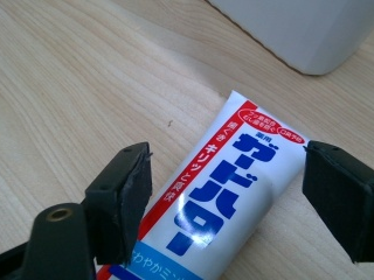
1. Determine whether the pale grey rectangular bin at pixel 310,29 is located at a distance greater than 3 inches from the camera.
Yes
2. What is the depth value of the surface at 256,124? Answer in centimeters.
Approximately 13.3 centimeters.
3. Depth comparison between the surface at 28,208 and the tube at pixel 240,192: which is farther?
That's the surface at 28,208.
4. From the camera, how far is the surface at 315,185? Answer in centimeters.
Close to 8.7 centimeters.
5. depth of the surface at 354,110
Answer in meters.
Somewhere near 0.159 meters.
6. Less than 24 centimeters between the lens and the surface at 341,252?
Yes
